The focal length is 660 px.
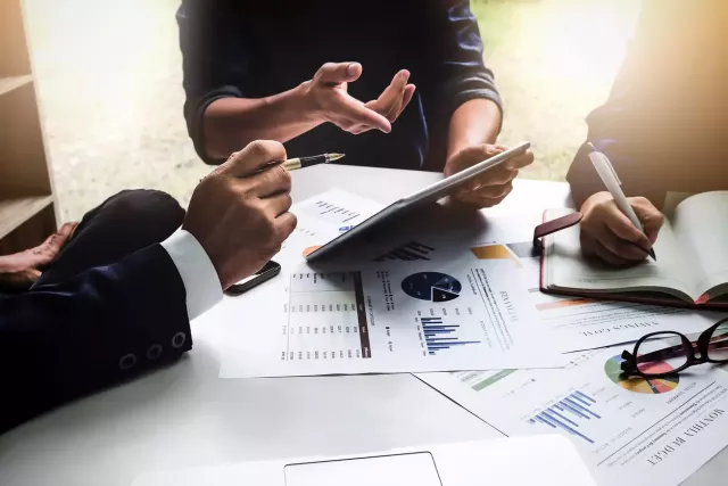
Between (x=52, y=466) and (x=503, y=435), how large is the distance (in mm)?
377

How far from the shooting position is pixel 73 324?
62cm

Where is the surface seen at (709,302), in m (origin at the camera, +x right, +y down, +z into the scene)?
(0.39, 0.07, 0.75)

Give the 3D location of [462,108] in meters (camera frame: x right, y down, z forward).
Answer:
(0.19, -0.26, 1.29)

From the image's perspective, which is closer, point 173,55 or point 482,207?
point 482,207

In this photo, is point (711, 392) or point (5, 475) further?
point (711, 392)

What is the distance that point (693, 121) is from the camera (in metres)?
1.19

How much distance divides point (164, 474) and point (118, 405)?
0.10 meters

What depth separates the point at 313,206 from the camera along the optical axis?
1019 mm

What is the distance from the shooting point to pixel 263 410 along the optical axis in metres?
0.60

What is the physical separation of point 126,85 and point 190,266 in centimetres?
230

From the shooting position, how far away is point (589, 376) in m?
0.65

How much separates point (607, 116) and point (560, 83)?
1691 millimetres

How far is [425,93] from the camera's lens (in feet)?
4.70

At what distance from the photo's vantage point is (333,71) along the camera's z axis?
1091mm

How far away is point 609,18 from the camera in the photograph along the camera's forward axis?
2.61 meters

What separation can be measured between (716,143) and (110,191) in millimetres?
1905

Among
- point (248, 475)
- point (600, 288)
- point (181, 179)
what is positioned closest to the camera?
point (248, 475)

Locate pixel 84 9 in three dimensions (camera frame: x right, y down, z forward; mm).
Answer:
(-1114, -931, 2639)

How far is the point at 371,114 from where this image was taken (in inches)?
40.9

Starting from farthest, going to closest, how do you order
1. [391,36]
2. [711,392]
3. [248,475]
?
[391,36]
[711,392]
[248,475]

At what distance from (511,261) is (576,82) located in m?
2.06

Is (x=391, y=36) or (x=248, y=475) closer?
(x=248, y=475)
